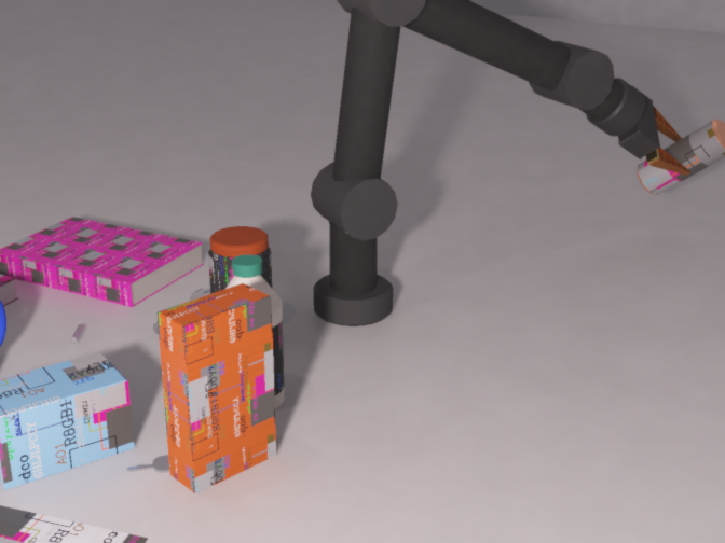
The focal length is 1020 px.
Query: need distance the can at (689, 156) to the box at (53, 418)
Result: about 944mm
Query: how far is it pixel (279, 376) to pixel (296, 395)
Result: about 42mm
Query: Depth-wise, how much farther is the can at (689, 156) than pixel (296, 395)?
Result: about 348mm
Query: Is the box at (53, 418) nearer than 400mm to the camera or not?
Result: nope
Query: Along the viewing direction, how far away is pixel (647, 463)?
Result: about 972mm
Query: What's the as-the-crow-flies distance from pixel (173, 351) to pixel (535, 323)?
Result: about 530mm
